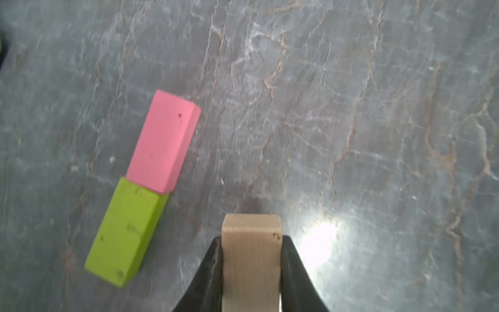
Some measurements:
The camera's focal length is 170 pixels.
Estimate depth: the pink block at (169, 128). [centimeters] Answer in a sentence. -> Relative to the camera, the pink block at (169, 128) sits at a depth of 11.5 centimeters.
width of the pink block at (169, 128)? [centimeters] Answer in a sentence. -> The pink block at (169, 128) has a width of 3.2 centimeters.
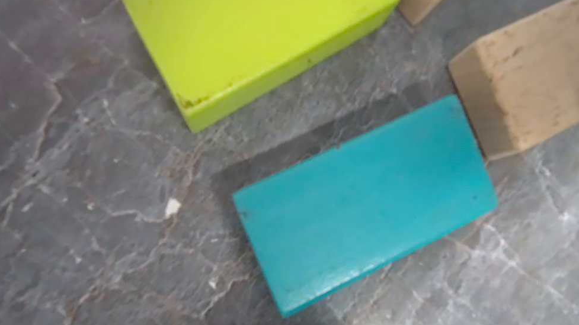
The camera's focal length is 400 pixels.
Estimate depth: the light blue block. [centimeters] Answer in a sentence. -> Relative to the camera, the light blue block sits at a depth of 9.6 centimeters.
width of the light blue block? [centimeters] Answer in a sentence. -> The light blue block has a width of 2.8 centimeters.
